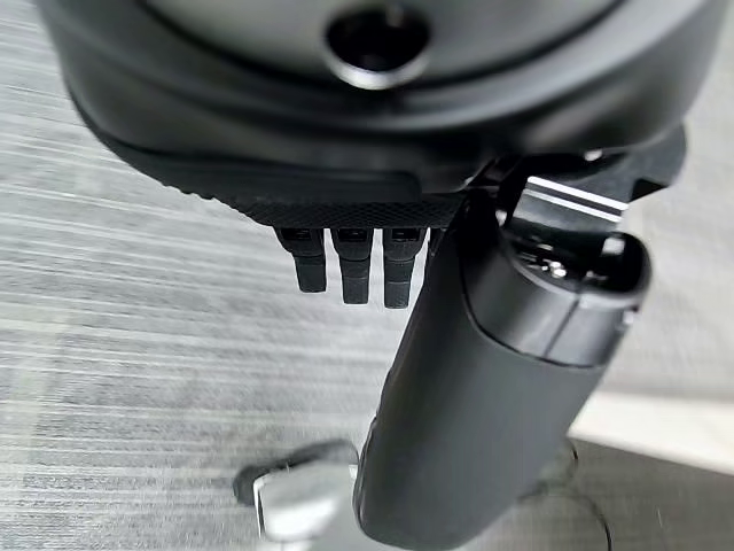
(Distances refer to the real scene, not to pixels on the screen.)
| distance the point at (242, 313) to the point at (453, 409) | 22.6 inches |
| farther from camera (the point at (450, 206) vs the point at (514, 225)) | the point at (450, 206) |
| Euclidean distance the point at (450, 206) to the point at (514, 225) | 1.0 inches |
| deeper of the point at (242, 313) and the point at (387, 207) | the point at (242, 313) |
| more distant: the point at (26, 528) or the point at (453, 409) | the point at (26, 528) |
| depth to the point at (507, 167) | 2.4 inches |
